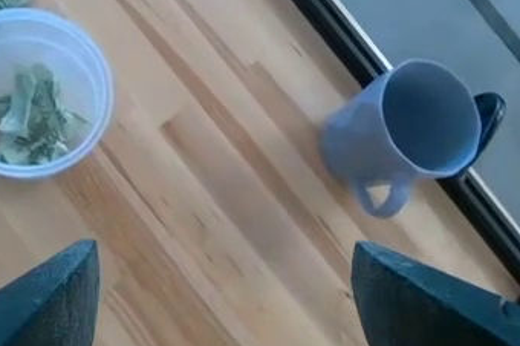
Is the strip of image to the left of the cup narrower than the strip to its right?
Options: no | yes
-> no
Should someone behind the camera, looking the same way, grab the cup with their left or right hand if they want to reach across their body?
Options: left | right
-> left
